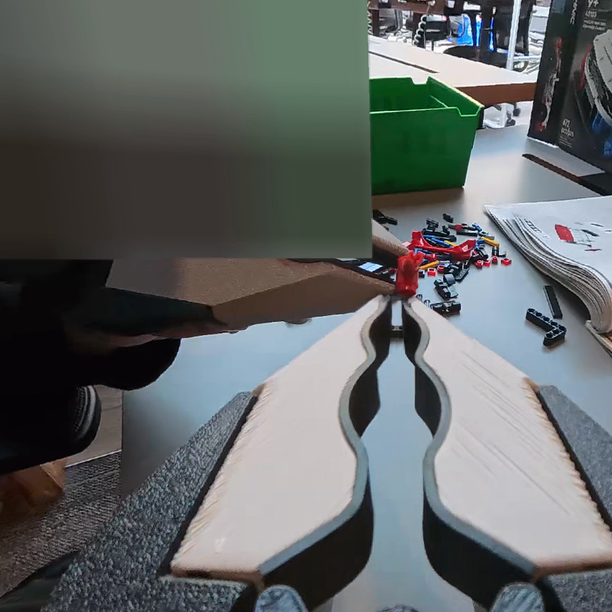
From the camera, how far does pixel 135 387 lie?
12.25 inches

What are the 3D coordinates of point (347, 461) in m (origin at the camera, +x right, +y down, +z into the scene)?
(0.008, 0.027, 0.077)

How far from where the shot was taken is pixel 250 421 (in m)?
0.09

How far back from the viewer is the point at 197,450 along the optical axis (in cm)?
8.5

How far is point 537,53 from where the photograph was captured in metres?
3.27

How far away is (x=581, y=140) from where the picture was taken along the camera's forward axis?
26.42 inches

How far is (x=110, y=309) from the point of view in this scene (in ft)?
0.57

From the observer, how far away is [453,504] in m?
0.07

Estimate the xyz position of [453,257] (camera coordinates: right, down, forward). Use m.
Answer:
(0.154, -0.048, 0.460)

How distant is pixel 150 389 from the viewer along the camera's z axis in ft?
1.17

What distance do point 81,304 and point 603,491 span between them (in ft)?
0.55

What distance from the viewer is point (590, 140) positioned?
0.65 meters

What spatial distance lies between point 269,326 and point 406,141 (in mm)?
318

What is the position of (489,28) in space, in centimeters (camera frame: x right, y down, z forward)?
(120.9, -177.5, 296.8)
